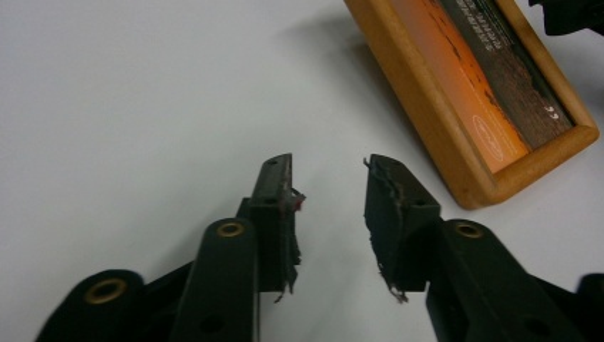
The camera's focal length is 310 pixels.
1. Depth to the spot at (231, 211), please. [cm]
around 15 cm
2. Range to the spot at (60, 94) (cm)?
around 17 cm
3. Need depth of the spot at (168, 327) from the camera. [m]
around 0.06 m
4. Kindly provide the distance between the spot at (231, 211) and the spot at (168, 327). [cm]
around 9 cm
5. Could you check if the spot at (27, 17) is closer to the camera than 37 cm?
yes
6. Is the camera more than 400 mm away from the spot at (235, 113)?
no
